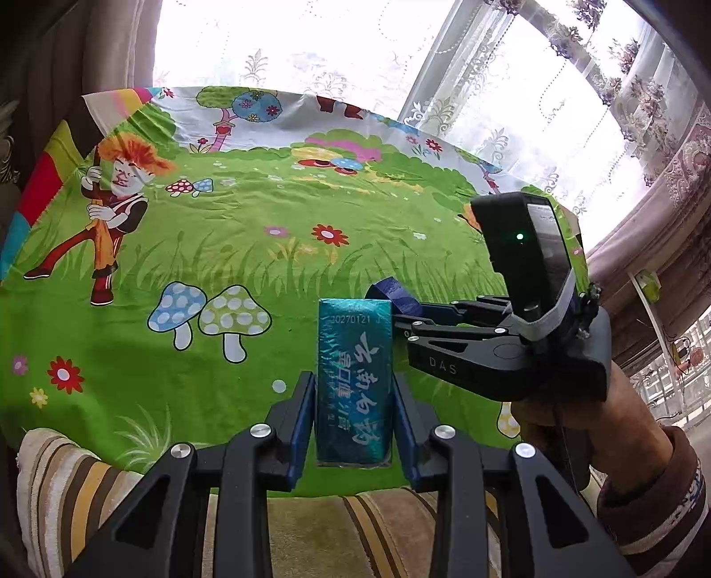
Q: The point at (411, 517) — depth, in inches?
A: 4.7
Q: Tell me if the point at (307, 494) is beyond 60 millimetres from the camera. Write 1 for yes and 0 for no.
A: 1
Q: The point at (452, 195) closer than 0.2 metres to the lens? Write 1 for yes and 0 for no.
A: 0
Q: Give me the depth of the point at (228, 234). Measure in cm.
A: 25.1
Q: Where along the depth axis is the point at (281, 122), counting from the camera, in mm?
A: 428
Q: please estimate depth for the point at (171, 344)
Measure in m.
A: 0.173
